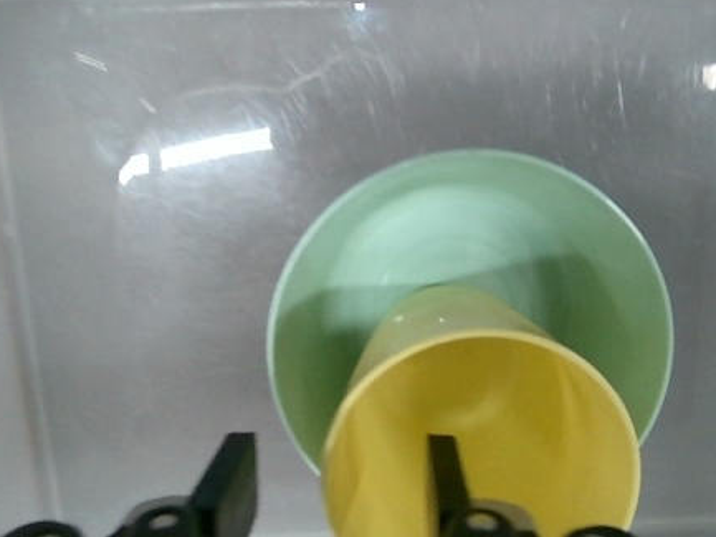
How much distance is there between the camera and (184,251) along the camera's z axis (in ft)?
0.768

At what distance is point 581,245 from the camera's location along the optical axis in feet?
0.727

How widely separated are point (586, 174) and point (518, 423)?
0.090 metres

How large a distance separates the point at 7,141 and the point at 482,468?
198mm

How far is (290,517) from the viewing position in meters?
0.255

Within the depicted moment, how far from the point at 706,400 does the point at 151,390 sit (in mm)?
210

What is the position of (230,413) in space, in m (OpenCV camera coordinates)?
(-0.048, 0.055, 0.247)

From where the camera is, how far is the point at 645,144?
21.9cm

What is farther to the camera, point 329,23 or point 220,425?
point 220,425

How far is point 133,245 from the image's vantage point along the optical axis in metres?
0.234

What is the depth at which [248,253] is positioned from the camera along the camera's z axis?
0.765 ft

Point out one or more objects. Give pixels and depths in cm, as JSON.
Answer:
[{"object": "cup", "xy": [506, 428], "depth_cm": 21.9}, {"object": "bowl", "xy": [506, 247], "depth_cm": 22.9}]

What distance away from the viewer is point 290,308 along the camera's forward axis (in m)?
0.213

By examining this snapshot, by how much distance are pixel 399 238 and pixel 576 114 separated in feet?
0.246

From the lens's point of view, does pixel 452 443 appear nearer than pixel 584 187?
Yes

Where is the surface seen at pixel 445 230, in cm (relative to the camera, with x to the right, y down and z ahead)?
(3.1, -1.4, 22.8)

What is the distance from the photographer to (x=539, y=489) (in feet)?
0.613

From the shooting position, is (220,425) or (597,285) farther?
(220,425)
